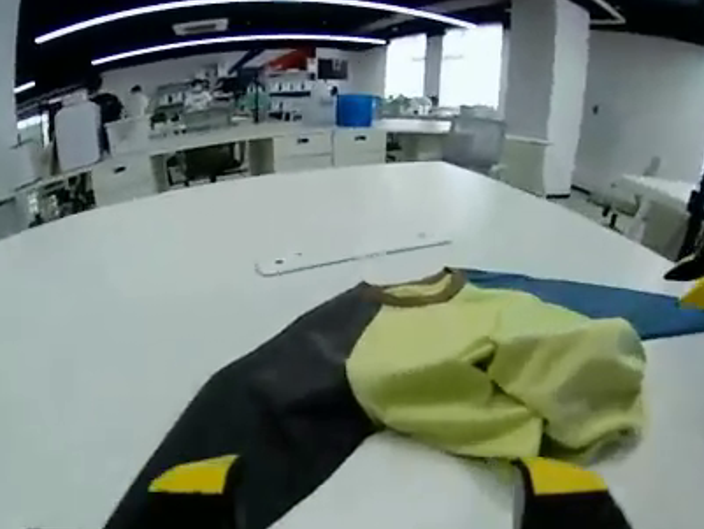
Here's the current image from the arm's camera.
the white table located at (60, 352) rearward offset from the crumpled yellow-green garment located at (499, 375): 8cm.
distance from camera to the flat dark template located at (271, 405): 26cm.
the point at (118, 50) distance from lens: 472cm.
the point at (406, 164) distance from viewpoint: 117cm.
